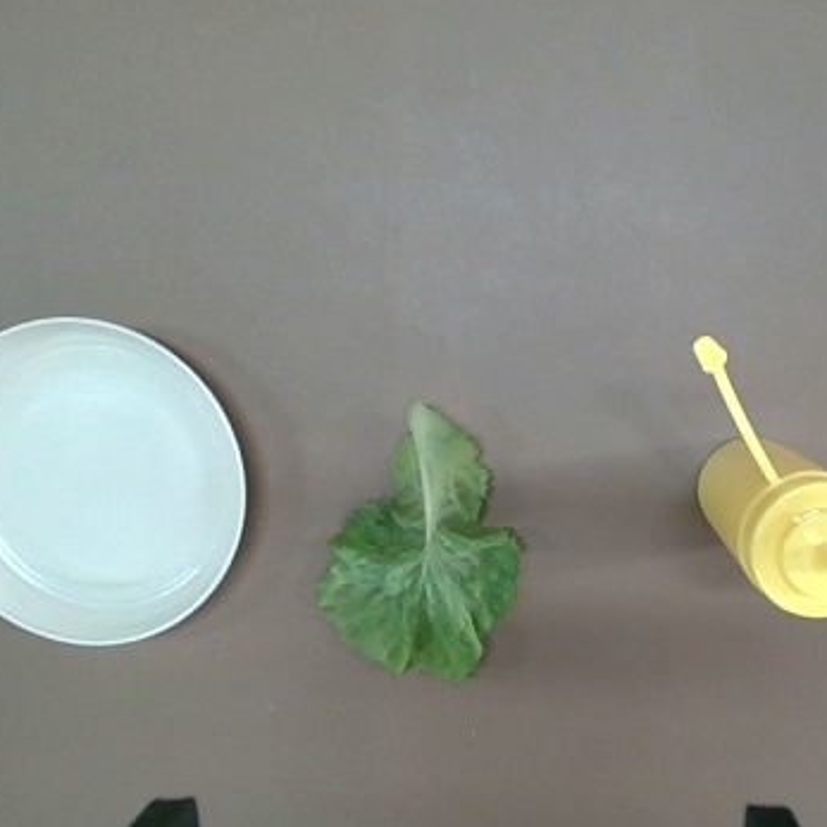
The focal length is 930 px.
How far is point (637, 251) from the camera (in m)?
0.542
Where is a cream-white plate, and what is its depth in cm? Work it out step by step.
Position in the image: (77, 454)
Endpoints: (82, 320), (82, 644)
Size in pixels = 644 - 320 = 324 px
True size ≈ 19.9 cm
Depth = focal length * true size / size in pixels = 930 * 19.9 / 324 = 57.1 cm
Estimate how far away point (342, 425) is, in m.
0.565
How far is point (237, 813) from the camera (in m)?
0.611
